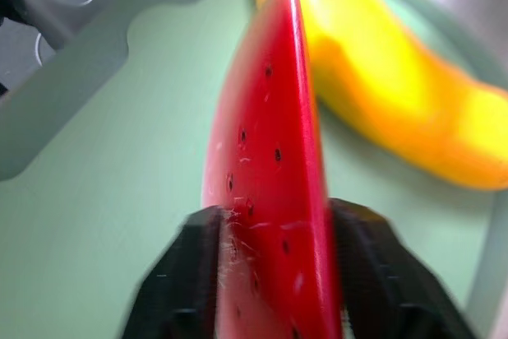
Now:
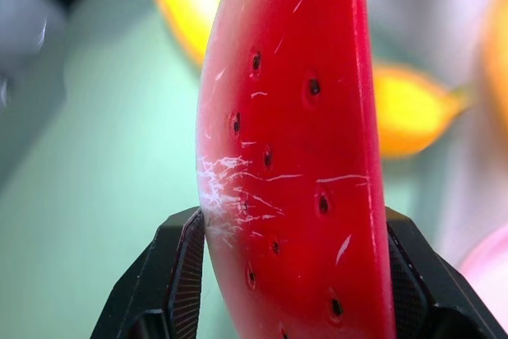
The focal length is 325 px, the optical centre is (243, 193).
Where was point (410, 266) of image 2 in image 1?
on the gripper
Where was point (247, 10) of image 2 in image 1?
moved
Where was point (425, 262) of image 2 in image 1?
on the gripper
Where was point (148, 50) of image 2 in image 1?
out of view
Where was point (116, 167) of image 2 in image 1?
[168, 123]
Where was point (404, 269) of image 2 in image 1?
on the gripper
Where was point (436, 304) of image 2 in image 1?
on the gripper
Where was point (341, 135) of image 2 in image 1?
on the gripper
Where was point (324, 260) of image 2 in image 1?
on the gripper
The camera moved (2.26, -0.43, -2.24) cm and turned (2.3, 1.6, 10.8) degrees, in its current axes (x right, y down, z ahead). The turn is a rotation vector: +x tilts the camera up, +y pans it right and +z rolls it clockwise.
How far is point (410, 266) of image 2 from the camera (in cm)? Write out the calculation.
Match in image 1: it moves with the camera, so can't triangulate
Estimated depth: about 6.5 cm
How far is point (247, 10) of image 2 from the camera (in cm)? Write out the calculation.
Match in image 1: it moved, so can't triangulate
Estimated depth: about 7.6 cm
